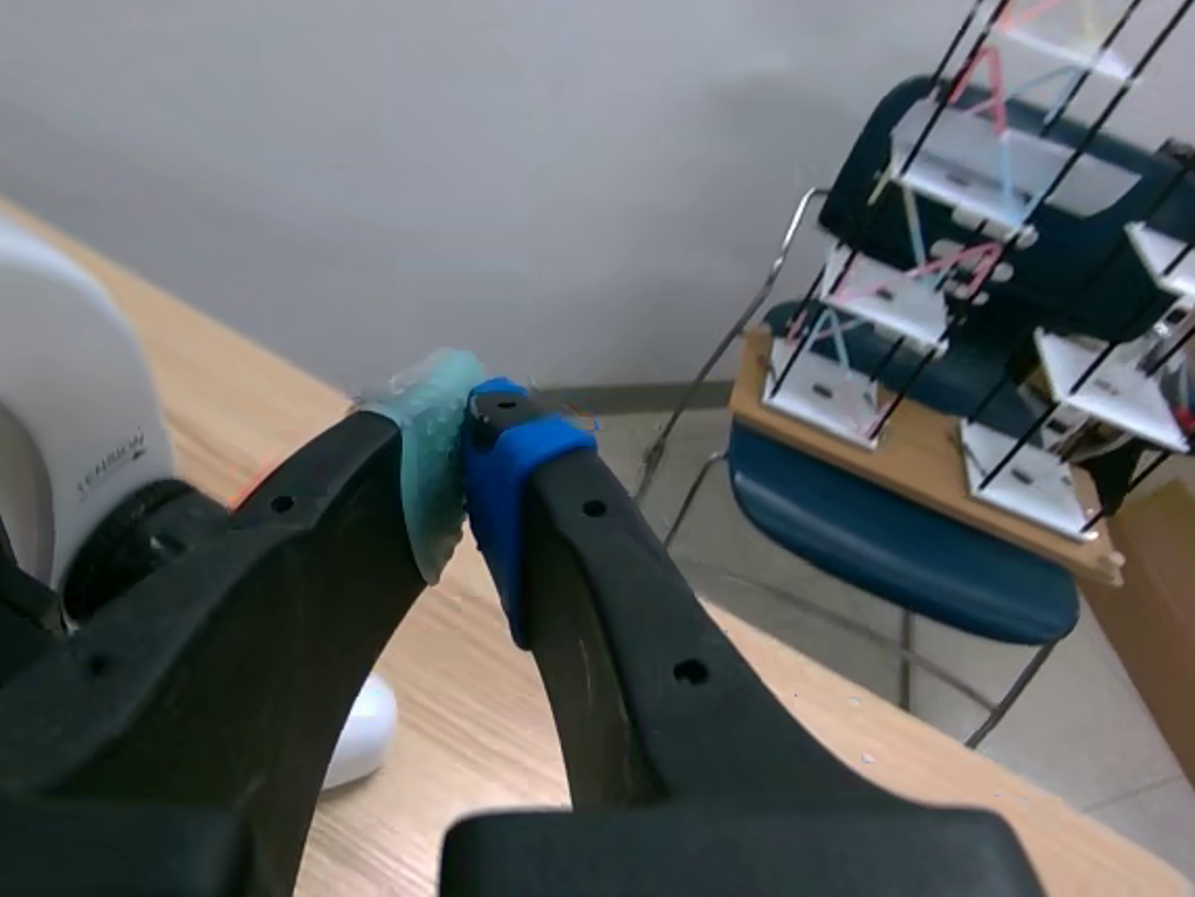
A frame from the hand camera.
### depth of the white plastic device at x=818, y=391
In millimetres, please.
About 1103 mm from the camera.

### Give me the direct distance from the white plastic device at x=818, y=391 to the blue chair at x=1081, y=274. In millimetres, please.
Looks like 384 mm.

